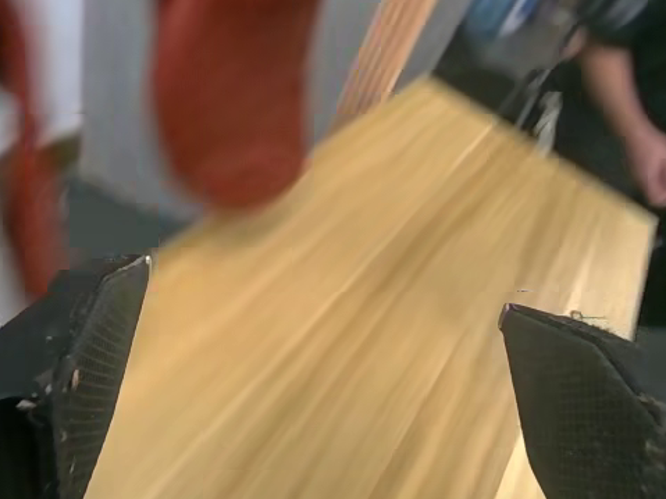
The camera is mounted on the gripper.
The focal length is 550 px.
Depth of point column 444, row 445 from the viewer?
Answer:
~0.318 m.
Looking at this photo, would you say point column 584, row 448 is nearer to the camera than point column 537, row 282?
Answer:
Yes.
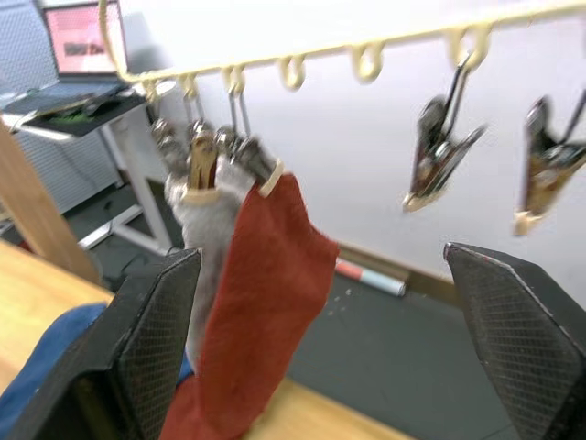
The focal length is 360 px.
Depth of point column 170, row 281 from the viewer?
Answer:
~0.079 m.
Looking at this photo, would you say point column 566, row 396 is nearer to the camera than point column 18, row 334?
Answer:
Yes.
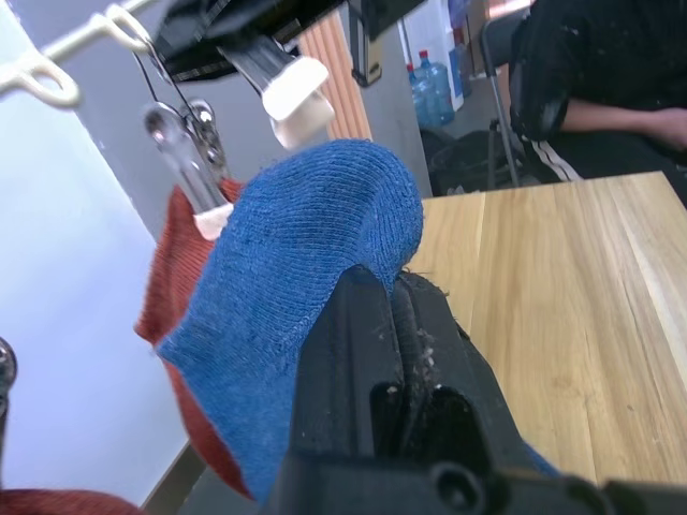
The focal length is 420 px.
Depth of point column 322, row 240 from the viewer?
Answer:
~0.107 m.
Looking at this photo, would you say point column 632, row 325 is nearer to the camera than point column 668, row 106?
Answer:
Yes.
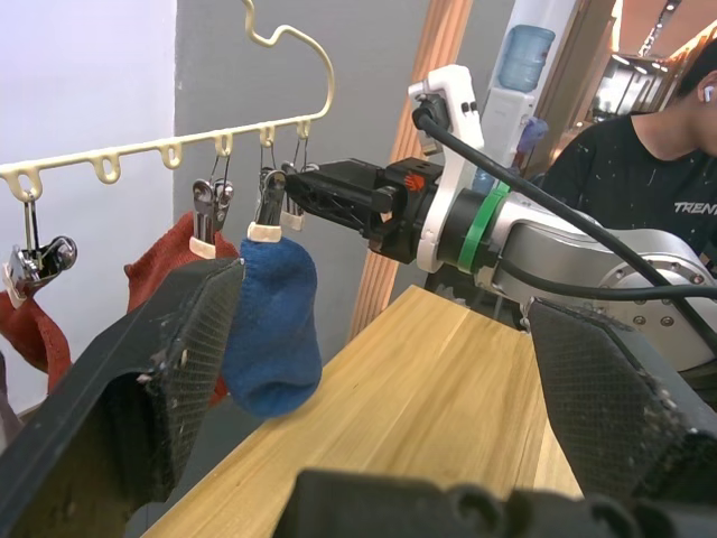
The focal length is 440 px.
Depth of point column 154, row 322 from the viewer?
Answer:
~0.068 m.
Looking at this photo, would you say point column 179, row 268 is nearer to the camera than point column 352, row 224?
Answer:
Yes.
